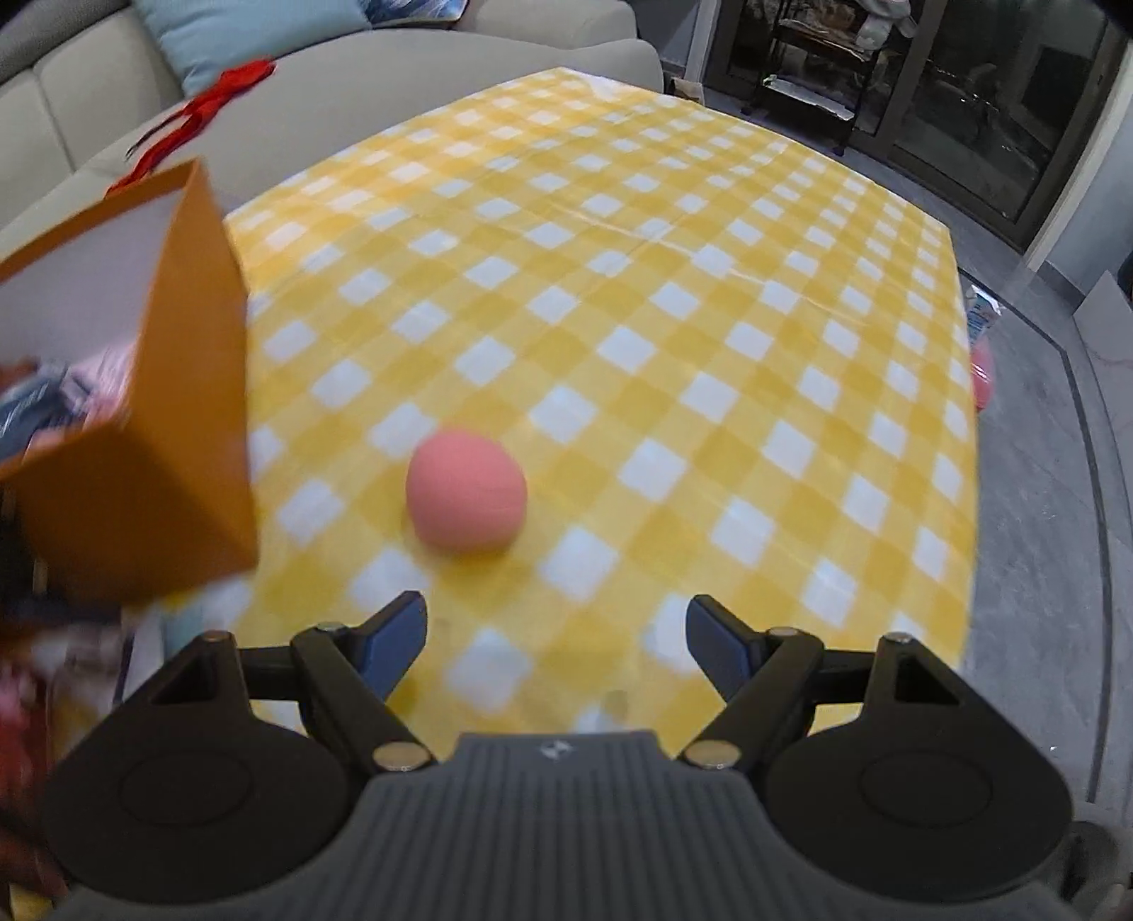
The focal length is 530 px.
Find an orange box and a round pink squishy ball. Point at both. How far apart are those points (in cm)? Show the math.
Orange box: pixel (139, 506), depth ~ 14.7 cm
Round pink squishy ball: pixel (466, 490), depth ~ 20.5 cm
Gap across the image ~ 11.5 cm
Depth gap = 20.5 - 14.7 = 5.8 cm
Distance = sqrt(gap across the image**2 + depth gap**2) = sqrt(11.5**2 + 5.8**2) = 12.9 cm
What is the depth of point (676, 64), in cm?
176.9
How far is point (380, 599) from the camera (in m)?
0.217
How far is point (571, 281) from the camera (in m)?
0.335
